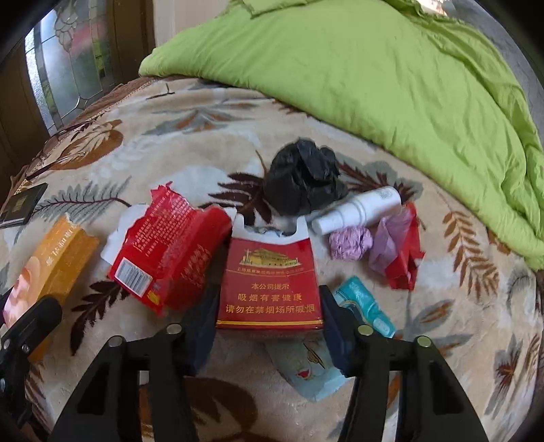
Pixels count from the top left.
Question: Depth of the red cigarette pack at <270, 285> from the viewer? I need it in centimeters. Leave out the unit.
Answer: 10.5

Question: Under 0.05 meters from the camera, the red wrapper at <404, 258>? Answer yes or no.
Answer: No.

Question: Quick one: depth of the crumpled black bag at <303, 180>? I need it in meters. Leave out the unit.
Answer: 0.130

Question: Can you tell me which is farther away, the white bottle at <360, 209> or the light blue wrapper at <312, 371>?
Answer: white bottle

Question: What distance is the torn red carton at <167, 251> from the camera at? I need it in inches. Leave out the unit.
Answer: 5.1

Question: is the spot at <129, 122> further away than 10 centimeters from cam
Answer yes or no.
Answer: Yes.

